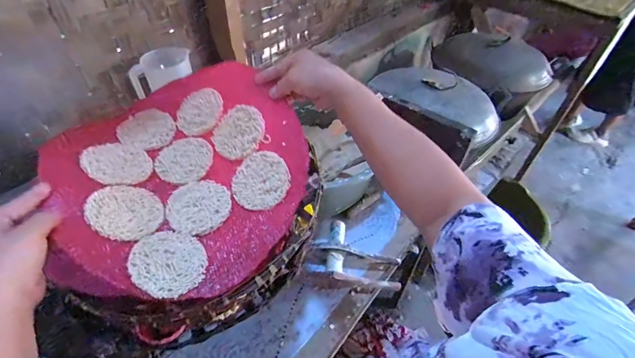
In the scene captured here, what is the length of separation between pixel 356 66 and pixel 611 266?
1440 millimetres

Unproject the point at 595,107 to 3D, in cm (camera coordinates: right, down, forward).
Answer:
(185.3, -47.4, 226.8)

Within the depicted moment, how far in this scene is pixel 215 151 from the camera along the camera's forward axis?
48.4cm

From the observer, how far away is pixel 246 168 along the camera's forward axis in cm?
45.2

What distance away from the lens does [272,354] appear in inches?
24.76

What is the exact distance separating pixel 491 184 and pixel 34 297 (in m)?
1.432

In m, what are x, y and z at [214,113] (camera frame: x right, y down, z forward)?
(-0.154, -0.098, 0.508)

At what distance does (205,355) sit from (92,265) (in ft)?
1.225

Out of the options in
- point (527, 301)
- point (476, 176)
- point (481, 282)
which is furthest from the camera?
point (476, 176)

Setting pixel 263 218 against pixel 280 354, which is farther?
pixel 280 354

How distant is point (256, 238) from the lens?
409 mm

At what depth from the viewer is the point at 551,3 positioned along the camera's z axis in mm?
1569

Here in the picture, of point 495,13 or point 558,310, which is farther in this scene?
point 495,13

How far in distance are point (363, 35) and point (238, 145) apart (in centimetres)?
119.1

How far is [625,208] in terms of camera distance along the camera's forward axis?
187.7 centimetres

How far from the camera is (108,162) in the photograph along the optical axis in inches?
17.29

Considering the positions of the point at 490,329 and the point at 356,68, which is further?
the point at 356,68

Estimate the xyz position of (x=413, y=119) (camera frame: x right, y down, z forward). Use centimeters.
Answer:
(24.9, -15.5, 88.9)

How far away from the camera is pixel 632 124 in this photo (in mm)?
2167

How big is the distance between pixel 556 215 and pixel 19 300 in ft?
6.931

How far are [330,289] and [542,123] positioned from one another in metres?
2.060

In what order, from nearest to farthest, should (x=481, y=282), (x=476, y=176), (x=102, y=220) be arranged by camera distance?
(x=481, y=282), (x=102, y=220), (x=476, y=176)

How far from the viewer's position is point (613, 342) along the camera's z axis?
7.95 inches
